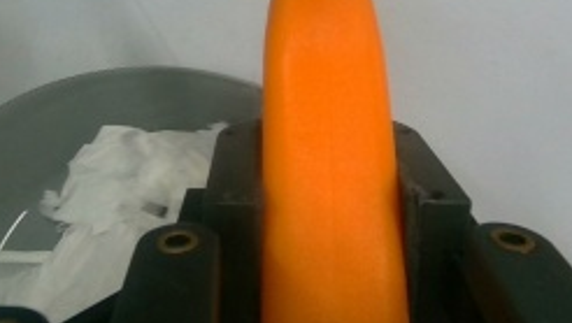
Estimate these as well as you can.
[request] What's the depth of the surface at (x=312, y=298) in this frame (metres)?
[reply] I'd estimate 0.078 m.
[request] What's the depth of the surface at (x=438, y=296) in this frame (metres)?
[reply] I'd estimate 0.081 m.
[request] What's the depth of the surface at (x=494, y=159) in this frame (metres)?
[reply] I'd estimate 0.212 m.
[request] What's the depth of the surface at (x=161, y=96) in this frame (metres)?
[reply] I'd estimate 0.207 m.
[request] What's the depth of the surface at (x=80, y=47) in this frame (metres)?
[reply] I'd estimate 0.252 m.
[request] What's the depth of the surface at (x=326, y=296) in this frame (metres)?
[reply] I'd estimate 0.078 m.
